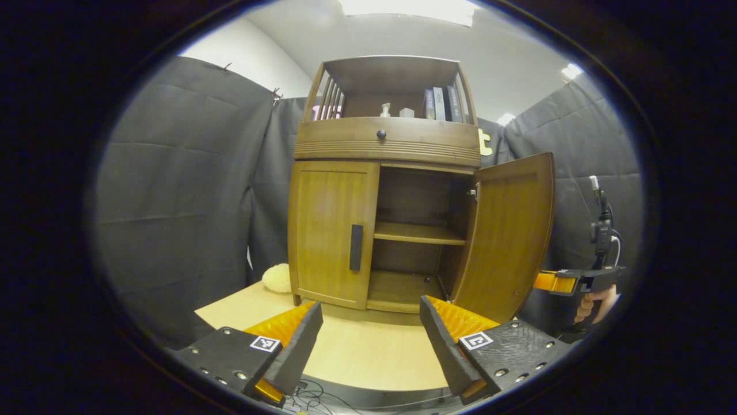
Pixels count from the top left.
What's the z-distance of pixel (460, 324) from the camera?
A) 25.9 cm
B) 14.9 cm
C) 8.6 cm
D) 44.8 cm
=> C
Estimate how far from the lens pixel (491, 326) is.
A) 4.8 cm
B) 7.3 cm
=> B
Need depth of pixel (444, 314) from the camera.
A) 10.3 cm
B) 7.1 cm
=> A
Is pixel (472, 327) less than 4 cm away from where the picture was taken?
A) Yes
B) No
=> B
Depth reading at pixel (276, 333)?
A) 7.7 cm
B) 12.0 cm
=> A
